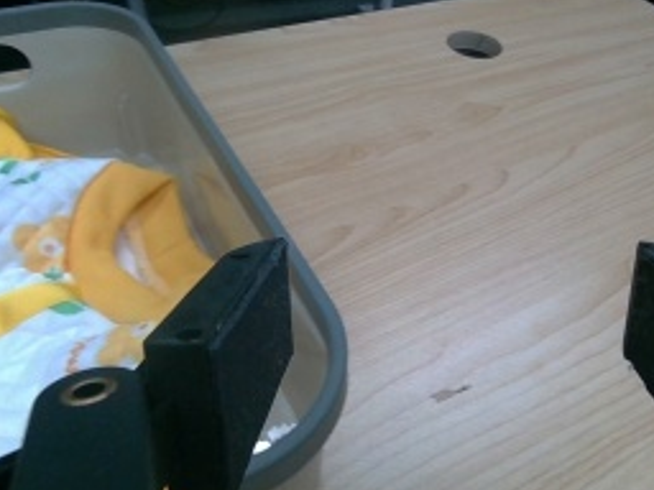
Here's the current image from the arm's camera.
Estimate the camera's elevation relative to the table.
The lens's height over the table is 22.7 cm.
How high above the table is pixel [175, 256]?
Measured up from the table, pixel [175, 256] is at 2.1 cm.
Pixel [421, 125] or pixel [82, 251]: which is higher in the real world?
The one that's higher is pixel [82, 251].
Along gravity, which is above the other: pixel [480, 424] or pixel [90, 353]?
The one that's higher is pixel [90, 353].
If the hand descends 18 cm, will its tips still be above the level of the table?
No.
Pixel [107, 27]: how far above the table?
Measured up from the table, pixel [107, 27] is at 8.0 cm.
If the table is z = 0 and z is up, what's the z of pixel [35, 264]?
Pixel [35, 264] is 3.1 cm above the table.
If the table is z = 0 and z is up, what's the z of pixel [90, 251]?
Relative to the table, the height of pixel [90, 251] is 2.7 cm.
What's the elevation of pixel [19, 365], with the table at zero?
Pixel [19, 365] is 2.9 cm above the table.
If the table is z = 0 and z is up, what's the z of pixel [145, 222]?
Relative to the table, the height of pixel [145, 222] is 2.2 cm.
